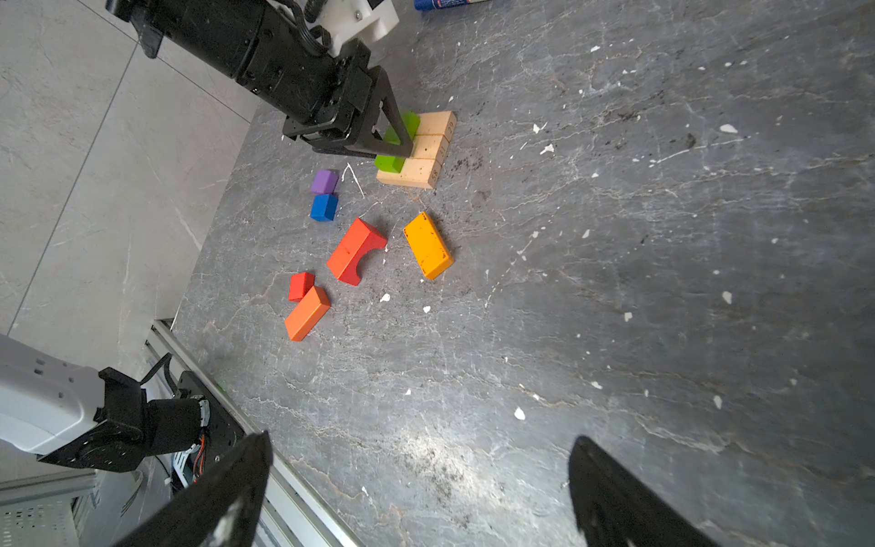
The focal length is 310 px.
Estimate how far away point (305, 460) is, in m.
0.320
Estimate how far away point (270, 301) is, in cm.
42.7
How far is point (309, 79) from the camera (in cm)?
23.5
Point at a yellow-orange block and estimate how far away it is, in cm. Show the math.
Pixel: (428, 245)
Edges: (414, 219), (441, 273)
Apparent size = sqrt((441 - 414)^2 + (273 - 219)^2) = 60 px
True size ≈ 6.0 cm
Depth = focal length * true size / apparent size = 310 * 6.0 / 60 = 31.0 cm
